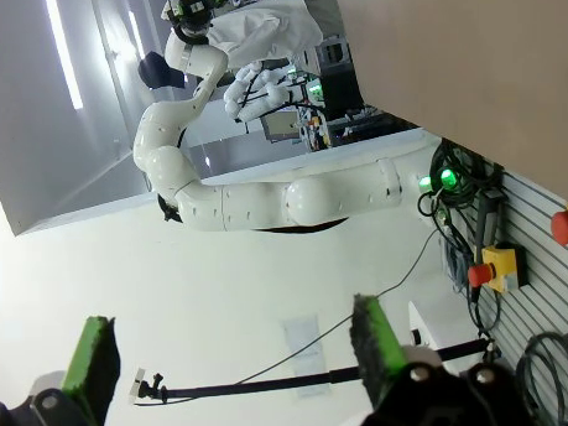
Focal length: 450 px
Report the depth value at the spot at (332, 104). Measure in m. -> 2.696 meters
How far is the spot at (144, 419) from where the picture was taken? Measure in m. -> 2.230 meters
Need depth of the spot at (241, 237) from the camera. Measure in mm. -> 1963 millimeters
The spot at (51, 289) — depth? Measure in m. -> 2.004 meters
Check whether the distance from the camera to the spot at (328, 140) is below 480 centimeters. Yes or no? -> Yes
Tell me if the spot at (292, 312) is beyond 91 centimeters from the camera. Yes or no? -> Yes
